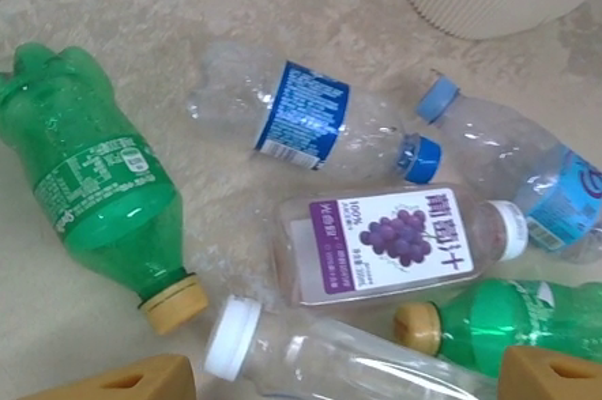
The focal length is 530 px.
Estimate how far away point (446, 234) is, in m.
0.314
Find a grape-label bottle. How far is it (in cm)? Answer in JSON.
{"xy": [391, 248], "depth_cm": 30.3}
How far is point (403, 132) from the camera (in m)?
0.332
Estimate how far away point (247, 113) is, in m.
0.298
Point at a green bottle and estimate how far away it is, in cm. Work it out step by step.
Position in the image: (91, 184)
Opposite edges: (16, 50), (183, 317)
Apparent size = √((183 - 16)² + (317 - 50)²) = 315 px
Physical size ≈ 15.8 cm
Distance from the camera = focal length · physical size / apparent size = 530 · 15.8 / 315 = 26.6 cm
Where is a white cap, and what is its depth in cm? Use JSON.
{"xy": [233, 338], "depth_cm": 24.9}
